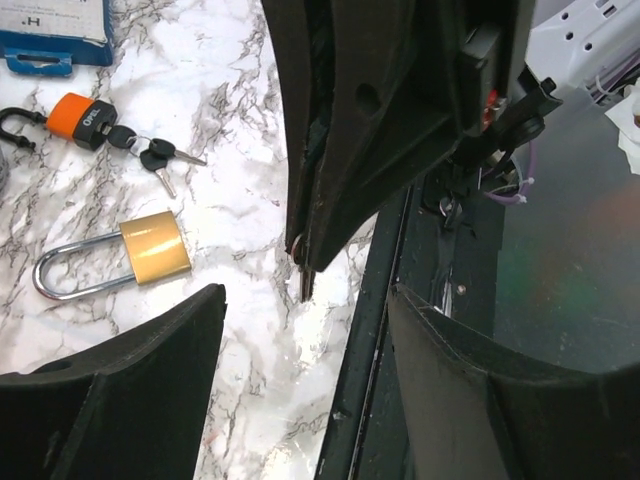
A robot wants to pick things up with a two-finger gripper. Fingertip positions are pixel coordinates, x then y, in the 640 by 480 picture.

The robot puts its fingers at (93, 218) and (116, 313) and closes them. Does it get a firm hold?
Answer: Yes

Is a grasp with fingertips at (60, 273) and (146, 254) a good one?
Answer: No

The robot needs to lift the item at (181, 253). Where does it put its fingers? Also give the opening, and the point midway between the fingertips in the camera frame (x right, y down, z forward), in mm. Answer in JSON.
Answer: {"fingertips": [[127, 209], [149, 302]], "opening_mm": 86, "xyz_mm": [-159, 8, 335]}

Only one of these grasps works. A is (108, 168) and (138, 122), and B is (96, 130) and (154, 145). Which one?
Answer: A

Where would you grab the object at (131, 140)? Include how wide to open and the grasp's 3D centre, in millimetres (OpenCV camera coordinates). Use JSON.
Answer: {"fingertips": [[110, 168], [134, 121]], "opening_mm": 56, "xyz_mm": [-188, -95, 366]}

